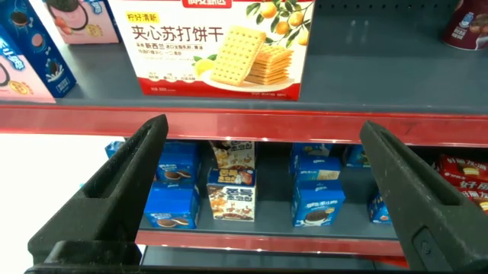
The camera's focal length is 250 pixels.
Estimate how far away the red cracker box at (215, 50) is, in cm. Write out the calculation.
True size ≈ 19.1 cm
Edges: (127, 50), (306, 50)
Size in pixels = 306 - 127 = 179 px
Distance = focal length * true size / size in pixels = 250 * 19.1 / 179 = 26.7 cm
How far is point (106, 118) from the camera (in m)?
0.32
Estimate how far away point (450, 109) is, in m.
0.30
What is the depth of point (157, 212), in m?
0.58
